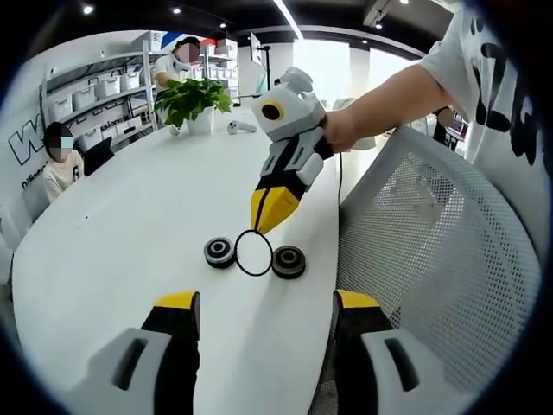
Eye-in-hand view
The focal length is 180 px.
From where the picture was taken, the spot at pixel (x=372, y=124) is about 0.22m away.
Relative to the camera, the spot at pixel (x=216, y=133) sits at a depth of 0.75m.
The camera sees the spot at pixel (x=307, y=316) at a depth of 0.18m.
The scene depth at the spot at pixel (x=196, y=287) is 0.20m.
The distance between the lens and the spot at pixel (x=363, y=79) is 3.62m.
In this photo, of the spot at pixel (x=117, y=241) and the spot at pixel (x=327, y=86), the more distant one is the spot at pixel (x=327, y=86).
The distance separating the spot at pixel (x=216, y=133) and the spot at pixel (x=372, y=124) is roughly 0.70m.
The distance separating the spot at pixel (x=363, y=79) and the spot at pixel (x=117, y=241) is roughly 5.67m.
